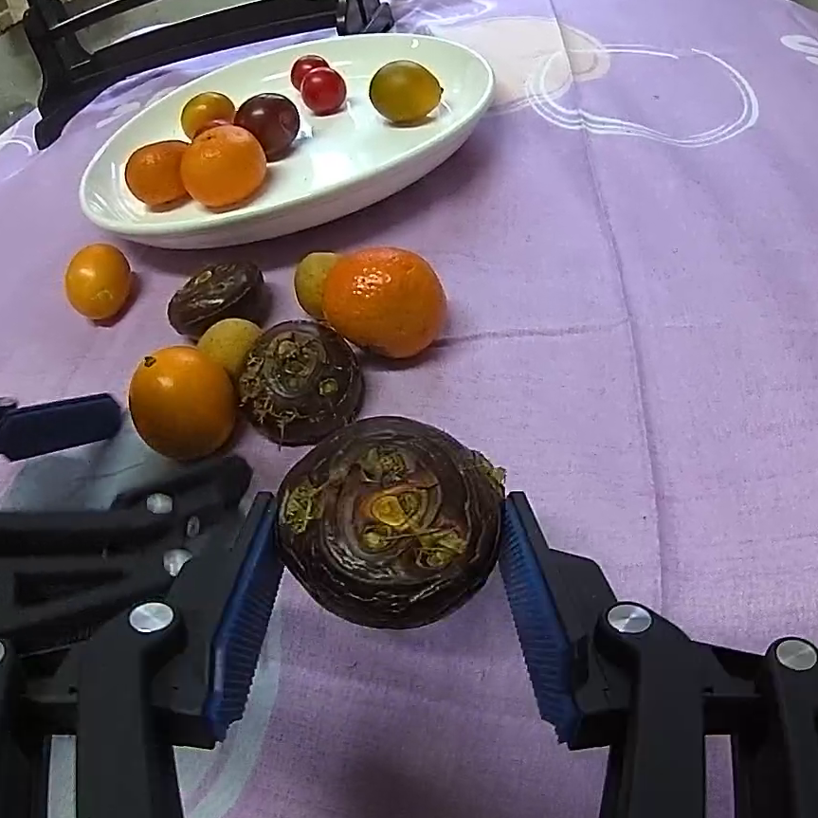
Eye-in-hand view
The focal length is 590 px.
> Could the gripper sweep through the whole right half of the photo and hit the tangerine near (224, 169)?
no
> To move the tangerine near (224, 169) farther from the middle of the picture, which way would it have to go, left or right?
left
